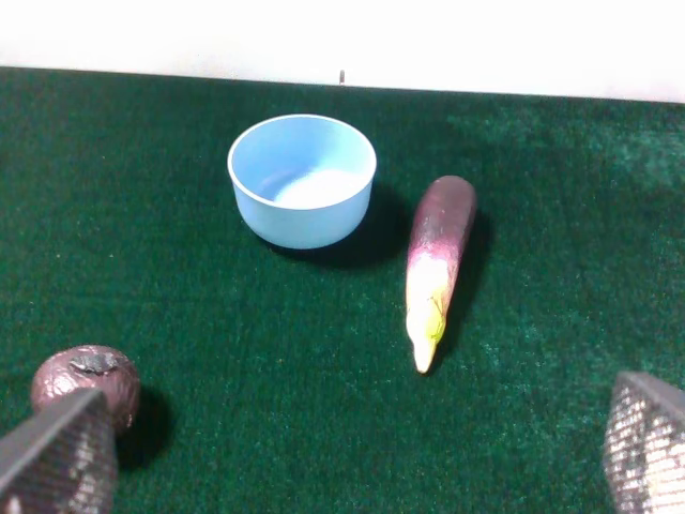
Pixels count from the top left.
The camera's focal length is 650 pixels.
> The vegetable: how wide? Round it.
4 centimetres
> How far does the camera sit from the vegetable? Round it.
47 centimetres
